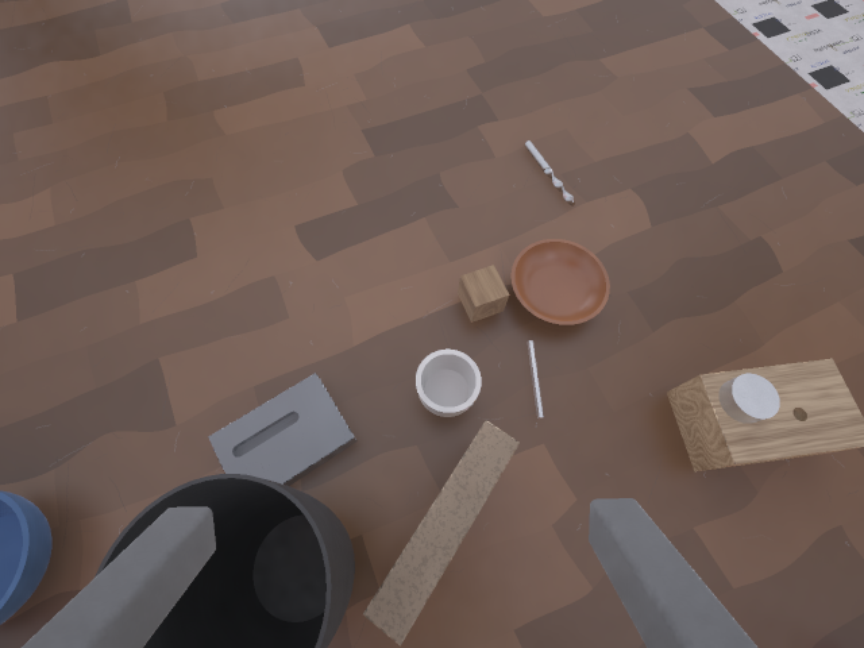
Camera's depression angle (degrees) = 66
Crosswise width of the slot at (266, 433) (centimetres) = 0.9
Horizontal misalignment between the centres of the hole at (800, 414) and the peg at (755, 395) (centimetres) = 3.7
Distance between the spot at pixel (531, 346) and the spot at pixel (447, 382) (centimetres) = 7.3
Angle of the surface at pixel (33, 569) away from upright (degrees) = 6
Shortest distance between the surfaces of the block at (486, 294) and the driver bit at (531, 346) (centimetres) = 3.2
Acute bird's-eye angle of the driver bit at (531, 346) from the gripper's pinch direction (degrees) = 89
